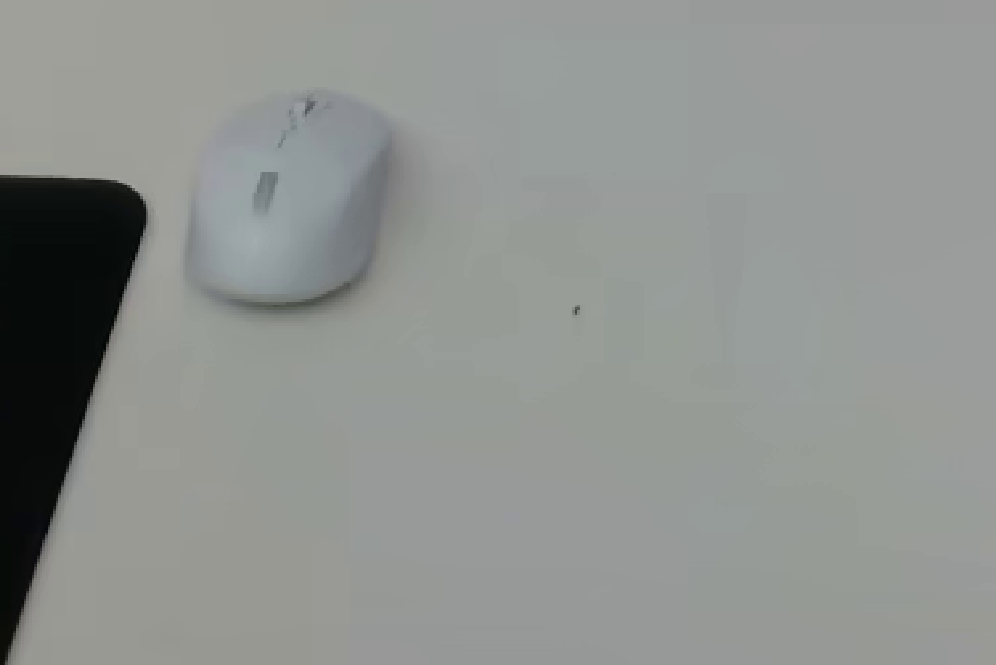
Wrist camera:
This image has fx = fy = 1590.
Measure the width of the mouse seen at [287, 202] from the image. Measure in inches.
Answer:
2.2
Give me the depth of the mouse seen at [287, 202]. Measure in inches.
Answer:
18.8
